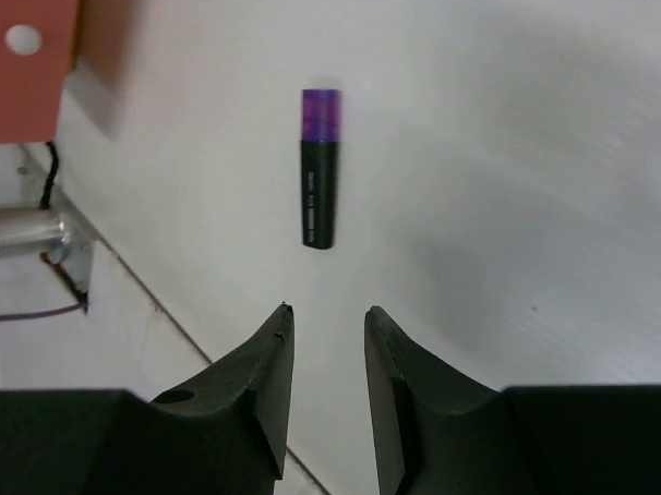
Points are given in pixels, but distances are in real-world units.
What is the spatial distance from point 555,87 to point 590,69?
16 mm

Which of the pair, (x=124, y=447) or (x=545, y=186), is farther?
(x=545, y=186)

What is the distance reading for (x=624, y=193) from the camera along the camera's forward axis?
0.195m

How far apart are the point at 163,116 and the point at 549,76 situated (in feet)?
1.058

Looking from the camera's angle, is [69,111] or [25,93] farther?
[69,111]

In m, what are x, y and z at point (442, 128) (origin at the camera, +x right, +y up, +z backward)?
(0.063, 0.067, -0.241)

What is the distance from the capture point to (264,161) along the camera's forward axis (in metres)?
0.327

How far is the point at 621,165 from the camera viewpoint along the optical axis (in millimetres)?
193

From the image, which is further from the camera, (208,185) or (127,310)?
(127,310)

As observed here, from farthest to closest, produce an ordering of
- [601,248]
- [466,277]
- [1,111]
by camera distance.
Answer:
1. [1,111]
2. [466,277]
3. [601,248]

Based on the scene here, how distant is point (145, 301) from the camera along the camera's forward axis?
46.5cm

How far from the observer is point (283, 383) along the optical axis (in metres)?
0.107

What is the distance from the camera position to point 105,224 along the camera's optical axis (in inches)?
19.55

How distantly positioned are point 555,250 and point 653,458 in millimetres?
208

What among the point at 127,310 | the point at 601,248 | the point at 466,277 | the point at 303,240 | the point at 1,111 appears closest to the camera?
the point at 601,248

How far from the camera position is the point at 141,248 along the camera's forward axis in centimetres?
45.7

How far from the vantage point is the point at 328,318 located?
0.317 metres

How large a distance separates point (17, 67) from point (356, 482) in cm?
40.9

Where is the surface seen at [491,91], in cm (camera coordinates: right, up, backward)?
(8.4, 8.1, -22.1)

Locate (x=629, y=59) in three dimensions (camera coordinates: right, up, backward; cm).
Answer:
(13.1, 8.3, -18.5)

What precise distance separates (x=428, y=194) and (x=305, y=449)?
24.1 cm

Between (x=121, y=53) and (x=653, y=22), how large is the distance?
1.388ft

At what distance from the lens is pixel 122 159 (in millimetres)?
448
